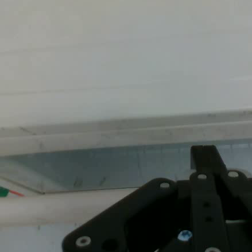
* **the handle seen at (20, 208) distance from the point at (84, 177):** 29.4 centimeters
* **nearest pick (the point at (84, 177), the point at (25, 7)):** the point at (25, 7)
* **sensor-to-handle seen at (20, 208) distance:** 22.2 centimeters
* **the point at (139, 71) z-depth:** 21.8 centimeters
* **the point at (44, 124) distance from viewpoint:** 21.6 centimeters
